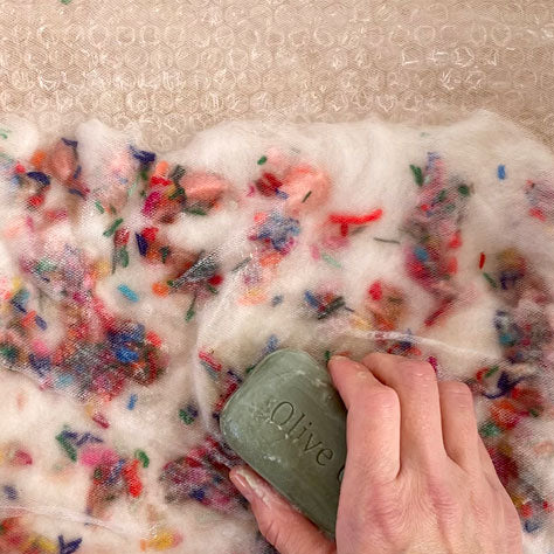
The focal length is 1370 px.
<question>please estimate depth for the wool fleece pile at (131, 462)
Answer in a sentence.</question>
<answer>The wool fleece pile at (131, 462) sits about 553 mm away.</answer>
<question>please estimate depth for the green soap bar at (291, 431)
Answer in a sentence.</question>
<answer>The green soap bar at (291, 431) sits about 533 mm away.</answer>
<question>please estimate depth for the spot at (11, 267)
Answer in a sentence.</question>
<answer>The spot at (11, 267) sits about 556 mm away.</answer>
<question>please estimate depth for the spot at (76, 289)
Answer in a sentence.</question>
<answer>The spot at (76, 289) sits about 558 mm away.</answer>
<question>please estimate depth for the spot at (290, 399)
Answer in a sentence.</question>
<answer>The spot at (290, 399) sits about 535 mm away.</answer>
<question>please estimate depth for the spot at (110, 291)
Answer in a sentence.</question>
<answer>The spot at (110, 291) sits about 561 mm away.</answer>
